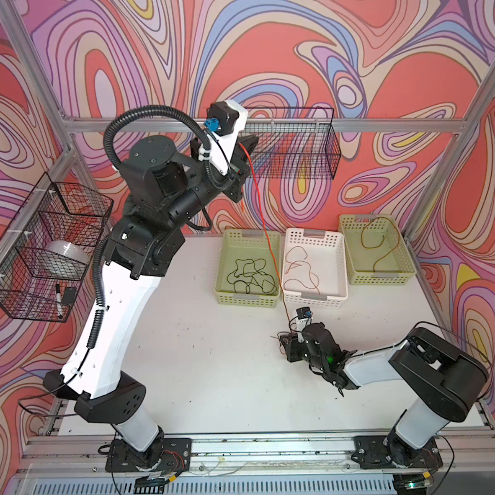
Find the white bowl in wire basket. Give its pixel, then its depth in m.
(72, 253), 0.745 m
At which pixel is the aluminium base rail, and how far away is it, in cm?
(318, 455), 75.8 cm
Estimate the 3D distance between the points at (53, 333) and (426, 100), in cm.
128.6
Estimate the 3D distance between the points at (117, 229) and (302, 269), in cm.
81.3
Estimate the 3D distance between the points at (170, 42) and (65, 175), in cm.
46.7
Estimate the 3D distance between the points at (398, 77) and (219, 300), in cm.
83.5
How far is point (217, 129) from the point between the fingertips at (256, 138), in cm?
13.6
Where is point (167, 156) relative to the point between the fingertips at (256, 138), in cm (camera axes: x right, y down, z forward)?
-10.8, 8.2, -14.9
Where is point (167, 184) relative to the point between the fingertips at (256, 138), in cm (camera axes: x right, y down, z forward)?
-11.4, 10.9, -12.8
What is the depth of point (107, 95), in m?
0.874
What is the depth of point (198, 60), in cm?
82.6
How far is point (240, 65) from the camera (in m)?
0.836
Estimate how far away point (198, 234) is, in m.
1.264
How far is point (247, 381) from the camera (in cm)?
86.5
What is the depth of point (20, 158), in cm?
75.7
